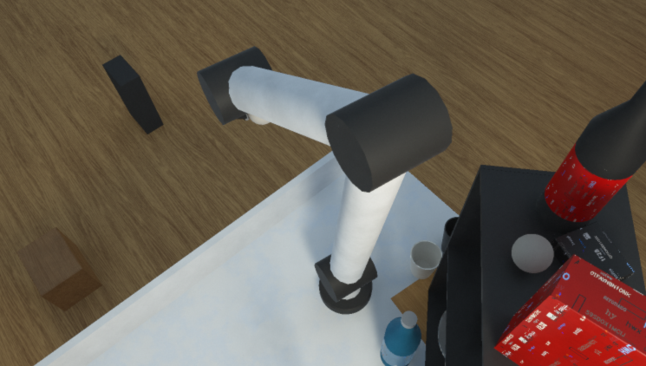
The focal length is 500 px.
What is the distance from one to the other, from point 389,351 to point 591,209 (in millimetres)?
571

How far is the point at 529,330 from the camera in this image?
0.551m

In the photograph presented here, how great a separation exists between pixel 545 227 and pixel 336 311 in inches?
25.96

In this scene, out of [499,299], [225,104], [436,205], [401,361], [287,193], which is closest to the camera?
[499,299]

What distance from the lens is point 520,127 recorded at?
2551 mm

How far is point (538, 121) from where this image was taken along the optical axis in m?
2.568

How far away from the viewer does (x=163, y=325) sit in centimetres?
127.3

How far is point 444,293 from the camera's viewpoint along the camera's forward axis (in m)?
1.281

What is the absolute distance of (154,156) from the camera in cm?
254.3

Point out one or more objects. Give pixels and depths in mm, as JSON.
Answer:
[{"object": "bottle", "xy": [609, 152], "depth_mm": 573}, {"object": "cup", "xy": [424, 258], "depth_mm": 1328}, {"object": "box", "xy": [592, 251], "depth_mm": 686}]

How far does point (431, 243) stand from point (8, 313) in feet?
6.204

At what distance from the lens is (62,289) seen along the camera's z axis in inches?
79.50

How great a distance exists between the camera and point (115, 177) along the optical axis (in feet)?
8.151

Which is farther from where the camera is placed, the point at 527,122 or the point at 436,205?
the point at 527,122

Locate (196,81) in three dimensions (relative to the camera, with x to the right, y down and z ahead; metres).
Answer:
(-0.709, -0.570, 2.806)

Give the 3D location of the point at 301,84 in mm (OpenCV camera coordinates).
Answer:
(-31, -141, 718)

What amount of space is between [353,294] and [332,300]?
5.8cm

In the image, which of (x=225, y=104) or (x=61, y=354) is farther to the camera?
(x=61, y=354)
